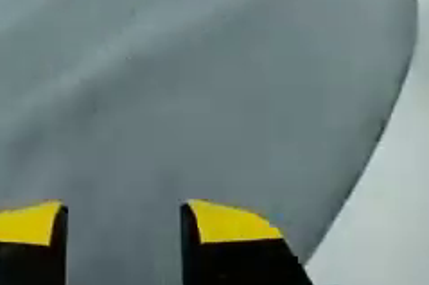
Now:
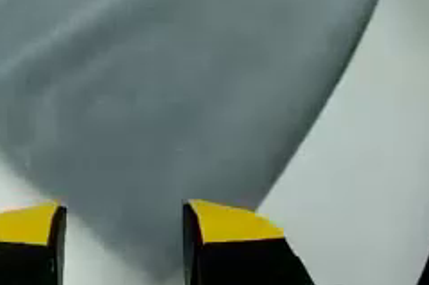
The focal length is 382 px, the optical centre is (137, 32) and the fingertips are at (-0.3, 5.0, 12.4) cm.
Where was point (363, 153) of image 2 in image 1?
[391, 240]
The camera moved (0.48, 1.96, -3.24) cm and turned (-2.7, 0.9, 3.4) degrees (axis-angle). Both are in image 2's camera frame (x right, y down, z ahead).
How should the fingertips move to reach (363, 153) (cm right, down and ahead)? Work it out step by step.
In image 1: (391, 240)
Lens distortion: too large to triangulate
Estimated depth ≈ 17.7 cm
Right of the camera ≈ 12.6 cm
Down from the camera ≈ 6.7 cm
From the fingertips = (right, down, depth) − fingertips = (12.6, 6.7, 17.7) − (-0.3, 5.0, 12.4) = (12.9, 1.7, 5.3) cm
Would the fingertips close on that exact spot? no
